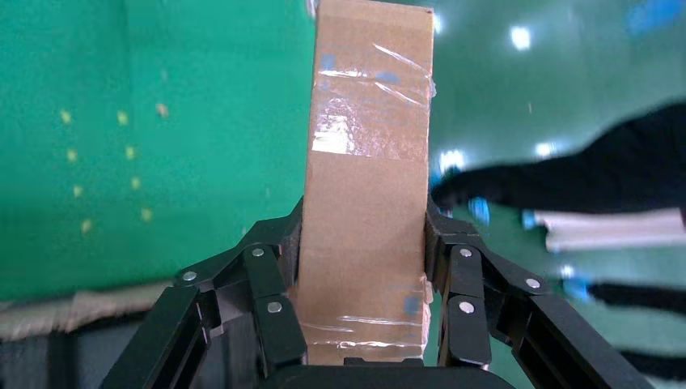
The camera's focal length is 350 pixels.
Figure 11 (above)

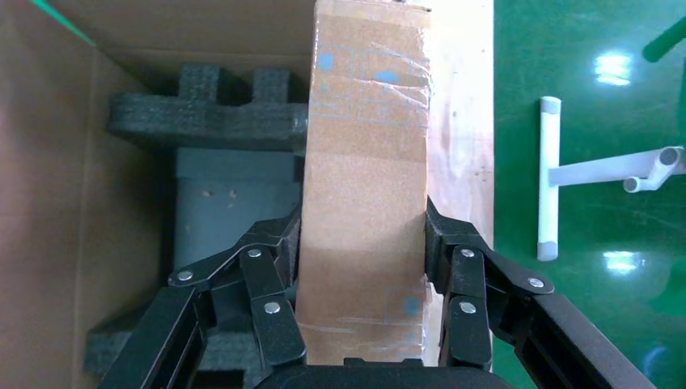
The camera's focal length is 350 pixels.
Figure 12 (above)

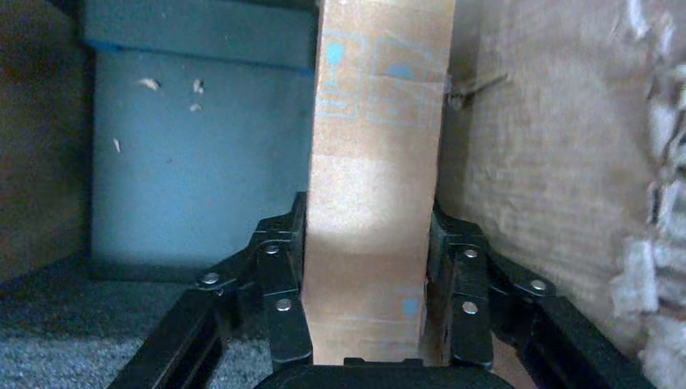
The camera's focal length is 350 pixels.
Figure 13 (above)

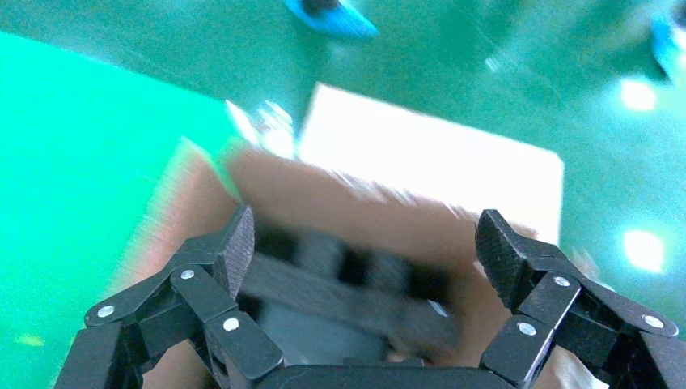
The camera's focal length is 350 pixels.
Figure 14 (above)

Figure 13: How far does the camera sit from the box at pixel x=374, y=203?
13.9 cm.
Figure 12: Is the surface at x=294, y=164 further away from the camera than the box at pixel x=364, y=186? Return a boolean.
True
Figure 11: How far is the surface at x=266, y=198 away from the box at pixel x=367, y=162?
51.9 cm.
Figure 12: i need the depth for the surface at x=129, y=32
34.9 cm.
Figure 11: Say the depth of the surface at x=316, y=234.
13.9 cm.
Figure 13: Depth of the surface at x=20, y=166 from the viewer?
24.9 cm.
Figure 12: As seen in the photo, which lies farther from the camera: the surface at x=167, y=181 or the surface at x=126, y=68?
The surface at x=167, y=181.
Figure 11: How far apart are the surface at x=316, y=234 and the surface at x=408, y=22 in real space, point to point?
9.7 cm.
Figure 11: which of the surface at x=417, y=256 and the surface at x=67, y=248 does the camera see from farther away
The surface at x=67, y=248.
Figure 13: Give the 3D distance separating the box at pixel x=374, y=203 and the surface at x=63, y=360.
18.3 cm.
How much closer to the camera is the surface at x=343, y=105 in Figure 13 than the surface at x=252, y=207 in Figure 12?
34.6 cm.
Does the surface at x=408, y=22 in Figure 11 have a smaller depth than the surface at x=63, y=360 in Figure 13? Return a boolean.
True
